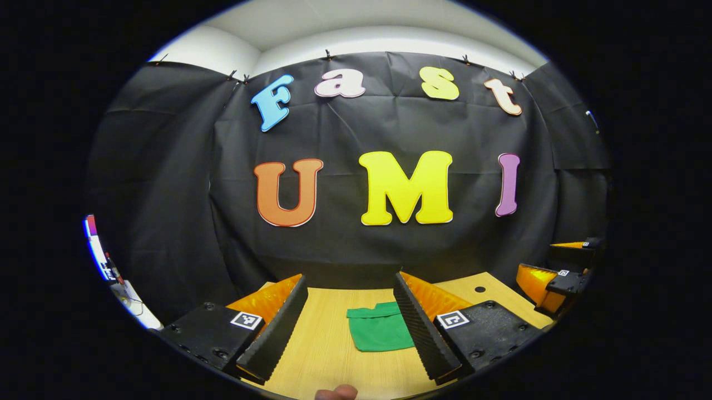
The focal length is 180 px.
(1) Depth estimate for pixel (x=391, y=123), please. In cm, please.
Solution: Roughly 68.7 centimeters from the viewpoint.
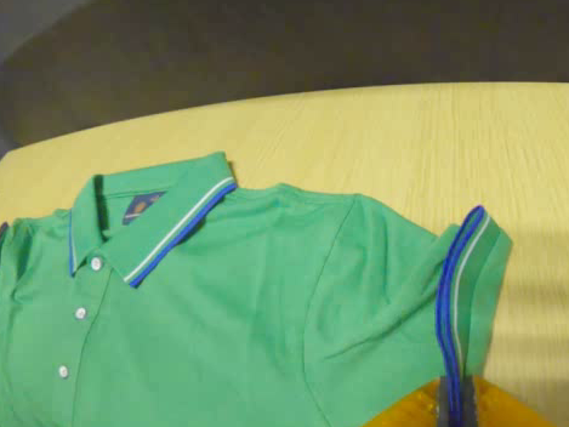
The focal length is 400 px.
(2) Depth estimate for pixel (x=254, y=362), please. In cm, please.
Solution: Roughly 18.1 centimeters from the viewpoint.
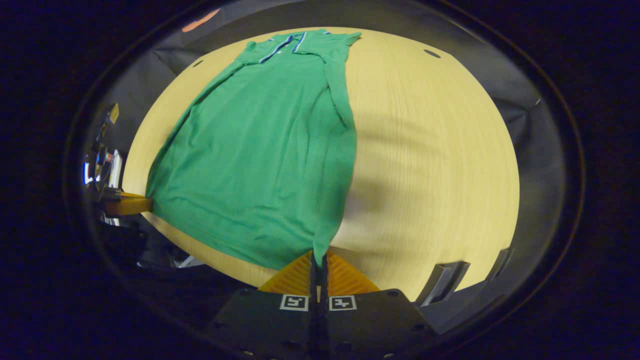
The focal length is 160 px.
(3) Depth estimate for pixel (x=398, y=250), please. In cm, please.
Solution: Roughly 14.8 centimeters from the viewpoint.
